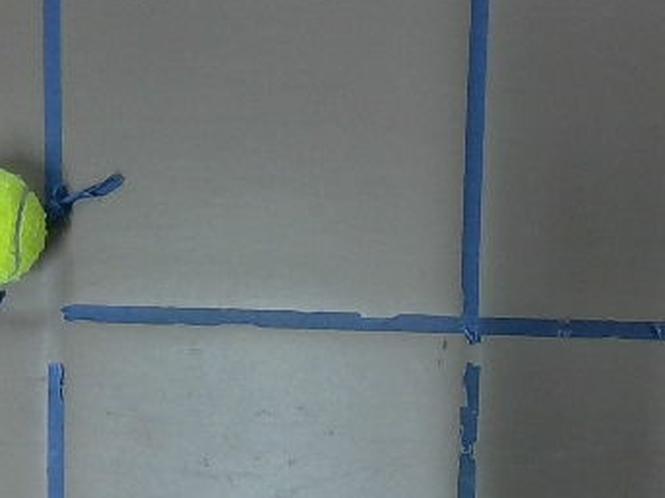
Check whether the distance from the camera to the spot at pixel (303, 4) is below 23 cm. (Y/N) N
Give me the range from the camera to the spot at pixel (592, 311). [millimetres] 496 mm
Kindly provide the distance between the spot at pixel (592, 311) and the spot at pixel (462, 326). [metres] 0.074 m
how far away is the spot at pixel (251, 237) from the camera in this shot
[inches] 20.3 in
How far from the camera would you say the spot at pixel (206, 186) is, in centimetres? 51.9 cm
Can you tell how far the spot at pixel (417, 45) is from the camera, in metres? 0.503 m
